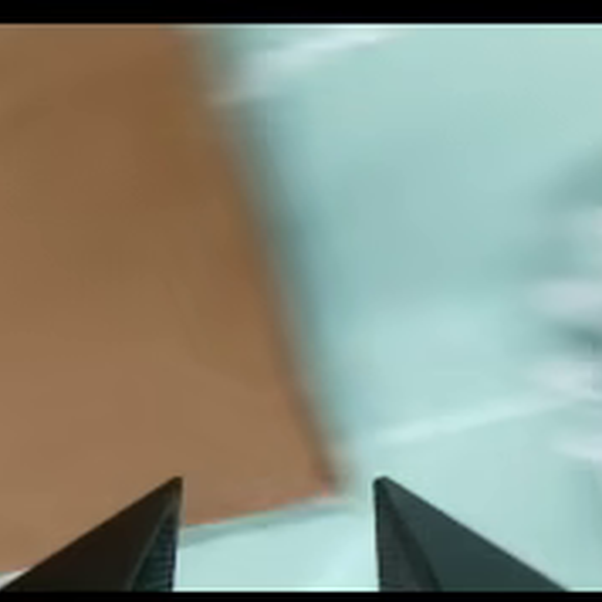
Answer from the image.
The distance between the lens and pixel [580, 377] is 22.5 cm.
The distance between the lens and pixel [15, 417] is 32.7 cm.
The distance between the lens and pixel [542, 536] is 24.1 cm.
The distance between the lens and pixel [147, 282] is 28.2 cm.
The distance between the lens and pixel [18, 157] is 29.5 cm.
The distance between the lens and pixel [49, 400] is 31.7 cm.
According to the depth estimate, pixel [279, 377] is 26.8 cm from the camera.
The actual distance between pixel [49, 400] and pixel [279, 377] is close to 11.0 cm.
